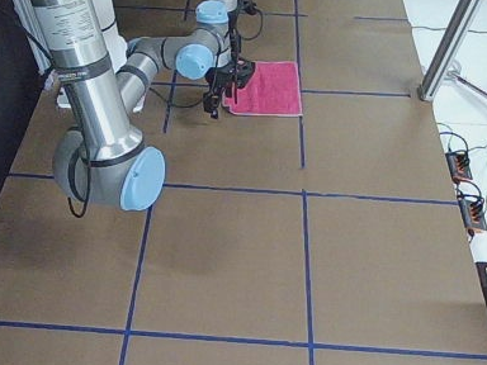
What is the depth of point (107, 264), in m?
1.12
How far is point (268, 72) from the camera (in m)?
1.51
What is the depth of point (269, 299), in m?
1.07
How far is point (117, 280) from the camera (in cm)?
109.3
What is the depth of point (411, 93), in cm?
145.6
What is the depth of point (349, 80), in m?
1.50
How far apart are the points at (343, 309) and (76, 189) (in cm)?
63.4
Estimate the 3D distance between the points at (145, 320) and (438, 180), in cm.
85.1
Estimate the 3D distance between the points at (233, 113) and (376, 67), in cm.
51.3
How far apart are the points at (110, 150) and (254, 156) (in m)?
0.60
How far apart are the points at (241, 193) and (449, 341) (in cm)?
59.0
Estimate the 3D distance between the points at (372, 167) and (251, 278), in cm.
48.2
